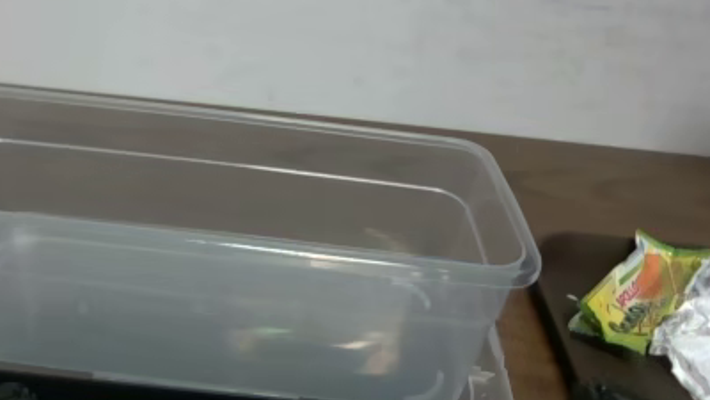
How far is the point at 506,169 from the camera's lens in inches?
22.17

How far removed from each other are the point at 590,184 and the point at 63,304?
0.471m

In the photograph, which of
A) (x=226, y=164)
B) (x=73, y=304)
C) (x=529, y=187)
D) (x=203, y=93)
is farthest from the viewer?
(x=203, y=93)

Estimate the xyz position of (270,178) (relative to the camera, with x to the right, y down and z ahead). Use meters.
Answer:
(-0.052, -0.013, 0.350)

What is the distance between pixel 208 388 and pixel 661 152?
55.6 cm

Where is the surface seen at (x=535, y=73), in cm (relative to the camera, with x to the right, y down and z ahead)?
(17.8, -12.6, 59.6)

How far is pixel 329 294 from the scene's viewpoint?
251 mm

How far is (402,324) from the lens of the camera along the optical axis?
26.7 centimetres

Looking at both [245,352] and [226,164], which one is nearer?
[245,352]

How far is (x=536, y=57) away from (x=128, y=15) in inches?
15.97

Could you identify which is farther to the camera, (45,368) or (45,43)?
(45,43)

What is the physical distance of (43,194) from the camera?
35.2 cm

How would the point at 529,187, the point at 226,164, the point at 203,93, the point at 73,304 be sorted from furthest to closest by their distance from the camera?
the point at 203,93 > the point at 529,187 > the point at 226,164 > the point at 73,304

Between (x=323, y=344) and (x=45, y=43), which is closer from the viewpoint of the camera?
(x=323, y=344)

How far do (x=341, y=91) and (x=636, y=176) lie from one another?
11.89 inches

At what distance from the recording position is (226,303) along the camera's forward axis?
25.7 cm

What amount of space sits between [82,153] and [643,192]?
1.599ft

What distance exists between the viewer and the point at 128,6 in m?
0.548

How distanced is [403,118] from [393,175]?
0.280 meters

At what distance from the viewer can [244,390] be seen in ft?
0.948

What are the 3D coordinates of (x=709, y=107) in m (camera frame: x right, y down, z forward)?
(0.358, -0.094, 0.620)

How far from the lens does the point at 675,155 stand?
646 mm

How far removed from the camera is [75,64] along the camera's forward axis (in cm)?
57.5
